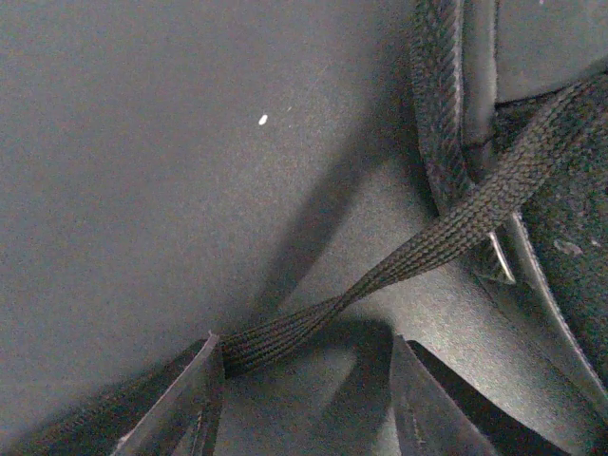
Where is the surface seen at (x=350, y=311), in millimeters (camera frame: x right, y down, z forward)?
(12, 21, 100)

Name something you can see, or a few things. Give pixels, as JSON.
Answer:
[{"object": "lace", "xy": [427, 248]}]

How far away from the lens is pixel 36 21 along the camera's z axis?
0.100m

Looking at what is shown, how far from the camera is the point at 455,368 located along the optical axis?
10.0cm

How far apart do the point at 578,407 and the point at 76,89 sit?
6.33 inches

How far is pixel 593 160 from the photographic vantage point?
0.197 ft

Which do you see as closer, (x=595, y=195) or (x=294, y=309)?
(x=595, y=195)

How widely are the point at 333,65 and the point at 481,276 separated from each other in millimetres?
67

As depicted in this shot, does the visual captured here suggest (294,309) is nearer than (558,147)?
No

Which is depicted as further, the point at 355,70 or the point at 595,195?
the point at 355,70

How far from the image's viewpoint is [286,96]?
0.332 feet

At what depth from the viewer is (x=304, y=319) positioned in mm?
99

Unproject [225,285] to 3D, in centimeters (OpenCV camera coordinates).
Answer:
(-2.1, 1.4, 9.9)

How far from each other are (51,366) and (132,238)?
40mm

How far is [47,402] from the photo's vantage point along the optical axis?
0.097 metres

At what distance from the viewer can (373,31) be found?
102mm

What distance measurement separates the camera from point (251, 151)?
0.329 feet

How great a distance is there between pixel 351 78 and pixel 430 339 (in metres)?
0.074
